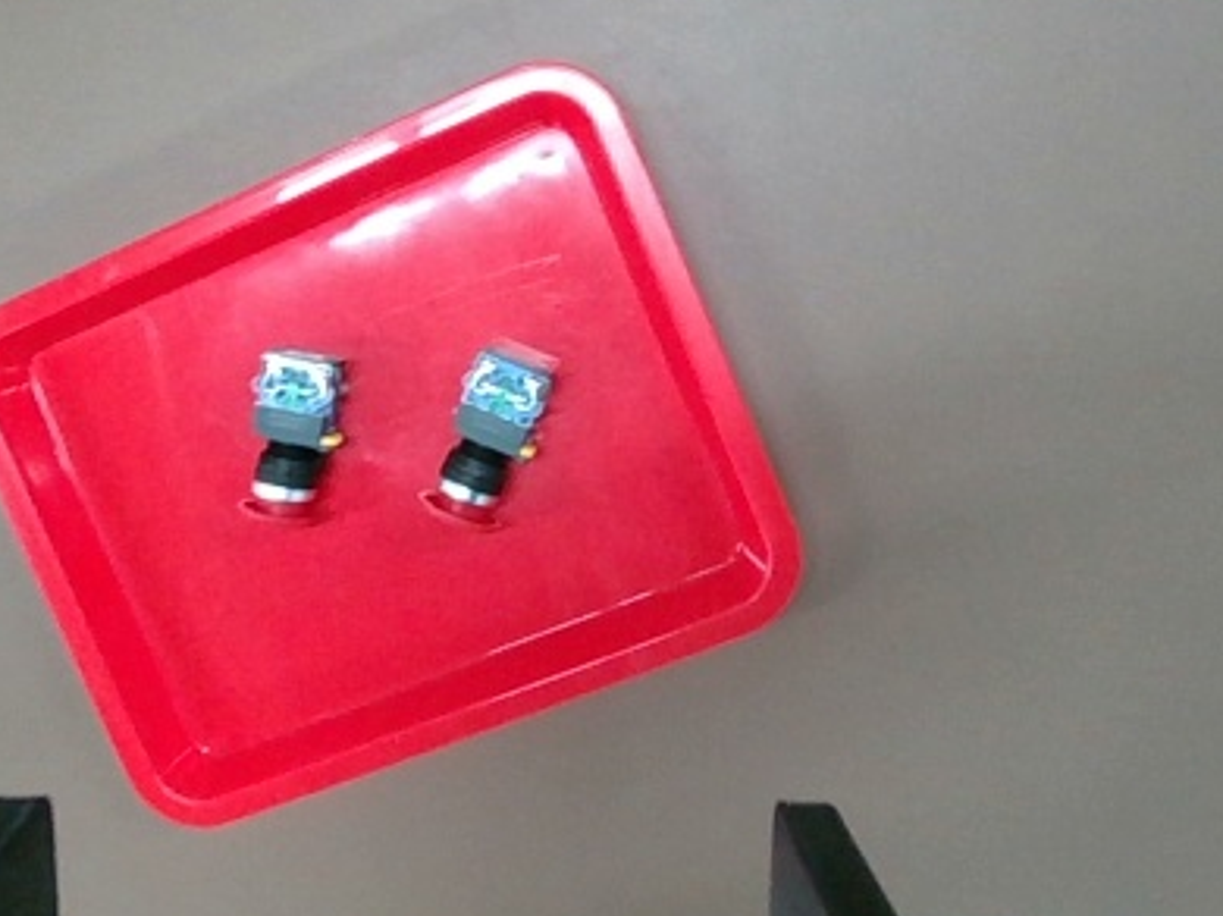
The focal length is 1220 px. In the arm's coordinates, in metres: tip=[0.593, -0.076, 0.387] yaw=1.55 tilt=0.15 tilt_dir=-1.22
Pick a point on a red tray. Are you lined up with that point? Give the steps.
Red tray: at (114, 641)
Spot straight below the gripper: (592, 383)
Gap right in the image ≈ -0.226 m
Gap up in the image ≈ -0.122 m
Image right, in the arm's axes = (cos(yaw), sin(yaw)) = (cos(1.55), sin(1.55)) = (0.021, 1.000)
Image up, in the arm's axes = (-sin(yaw), cos(yaw)) = (-1.000, 0.021)
Move = gap right · image right + gap up · image up = -0.226 · (0.021, 1.000) + (-0.122) · (-1.000, 0.021) = (0.117, -0.229) m
Goal = tip + move = (0.593, -0.076) + (0.117, -0.229) = (0.710, -0.305) m
Distance to move = √(0.117² + (-0.229)²) = 0.257 m
Lined up (within 0.02 m)? 0.257 ≥ 0.02, so no
